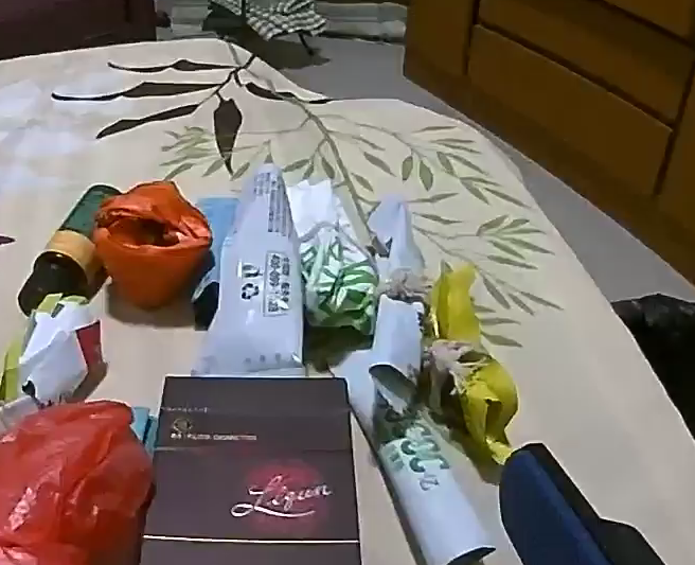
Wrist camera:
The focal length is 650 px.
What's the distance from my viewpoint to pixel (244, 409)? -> 0.179 m.
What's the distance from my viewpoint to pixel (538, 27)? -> 1.474 m.
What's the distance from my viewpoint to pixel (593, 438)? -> 0.208 m.
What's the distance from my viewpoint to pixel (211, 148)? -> 0.340 m.
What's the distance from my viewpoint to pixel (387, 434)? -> 0.193 m.
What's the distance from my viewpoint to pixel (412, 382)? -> 0.192 m.
